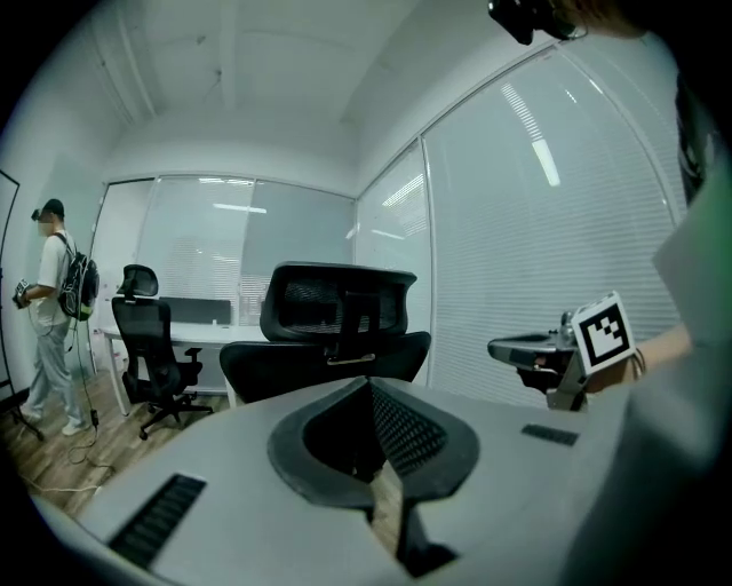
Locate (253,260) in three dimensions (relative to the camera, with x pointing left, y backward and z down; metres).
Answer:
(1.194, -1.621, -0.346)

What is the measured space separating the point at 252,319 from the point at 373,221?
165.5cm

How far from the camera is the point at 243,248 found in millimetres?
1569

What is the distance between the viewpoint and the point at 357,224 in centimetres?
209.8

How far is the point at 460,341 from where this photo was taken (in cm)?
86.5

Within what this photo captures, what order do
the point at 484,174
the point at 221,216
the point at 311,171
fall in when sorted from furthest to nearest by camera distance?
the point at 311,171, the point at 221,216, the point at 484,174

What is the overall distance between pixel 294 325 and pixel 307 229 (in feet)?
6.049

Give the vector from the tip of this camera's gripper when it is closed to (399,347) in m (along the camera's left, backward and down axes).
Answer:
(-0.072, -0.289, 0.077)

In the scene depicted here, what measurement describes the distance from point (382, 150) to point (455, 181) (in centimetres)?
123.7

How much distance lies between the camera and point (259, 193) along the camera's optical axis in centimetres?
162.3

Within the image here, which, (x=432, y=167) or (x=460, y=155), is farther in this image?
(x=432, y=167)

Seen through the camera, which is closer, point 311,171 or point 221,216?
point 221,216

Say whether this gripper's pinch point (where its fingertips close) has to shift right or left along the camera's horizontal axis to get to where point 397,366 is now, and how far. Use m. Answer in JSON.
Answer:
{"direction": "right", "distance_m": 0.072}

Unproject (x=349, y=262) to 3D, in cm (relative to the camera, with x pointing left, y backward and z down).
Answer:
(21.1, -211.5, -37.8)

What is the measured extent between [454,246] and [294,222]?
1696 millimetres

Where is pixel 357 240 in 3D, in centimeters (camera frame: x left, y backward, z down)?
(11.1, -207.6, -64.4)

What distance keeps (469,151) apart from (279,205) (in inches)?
74.19

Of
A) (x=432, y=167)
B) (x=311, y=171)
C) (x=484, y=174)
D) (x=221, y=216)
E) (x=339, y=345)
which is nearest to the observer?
(x=339, y=345)

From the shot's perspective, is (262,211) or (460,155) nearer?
(460,155)

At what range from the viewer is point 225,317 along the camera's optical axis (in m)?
1.483

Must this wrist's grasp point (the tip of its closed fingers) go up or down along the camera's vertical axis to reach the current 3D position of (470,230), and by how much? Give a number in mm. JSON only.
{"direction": "up", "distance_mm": 394}

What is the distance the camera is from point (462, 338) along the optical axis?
0.853 metres

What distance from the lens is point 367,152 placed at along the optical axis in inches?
76.29

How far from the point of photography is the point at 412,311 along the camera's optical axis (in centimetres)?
121.3

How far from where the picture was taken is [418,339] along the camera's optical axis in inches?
17.11

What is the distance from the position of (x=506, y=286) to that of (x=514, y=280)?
0.150 ft

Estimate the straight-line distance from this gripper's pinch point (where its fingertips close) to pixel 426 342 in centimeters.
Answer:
38.6
